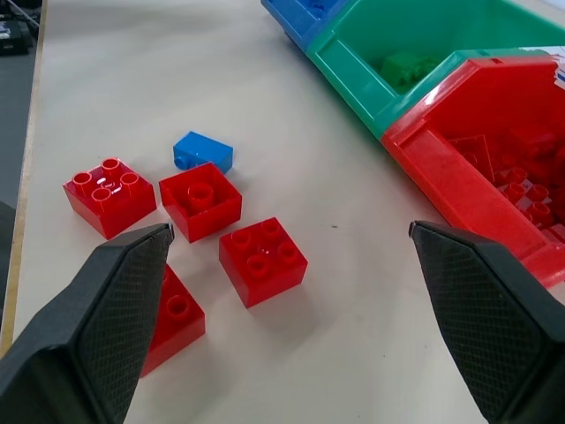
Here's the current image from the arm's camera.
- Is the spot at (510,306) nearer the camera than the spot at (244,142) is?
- yes
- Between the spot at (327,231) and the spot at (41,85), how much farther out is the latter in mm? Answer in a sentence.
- The range offset of the spot at (41,85) beyond the spot at (327,231) is 64 mm.
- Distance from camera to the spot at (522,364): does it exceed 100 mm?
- no
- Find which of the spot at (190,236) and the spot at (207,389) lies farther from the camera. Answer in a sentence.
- Between the spot at (207,389) and the spot at (190,236), the one that lies farther from the camera is the spot at (190,236).
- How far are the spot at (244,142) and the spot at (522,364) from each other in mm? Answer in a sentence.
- In the real scene, the spot at (244,142) and the spot at (522,364) are separated by 219 mm, point to point.
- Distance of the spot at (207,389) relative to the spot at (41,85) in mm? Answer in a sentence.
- As the crow flies, the spot at (41,85) to the spot at (207,389) is 262 mm.
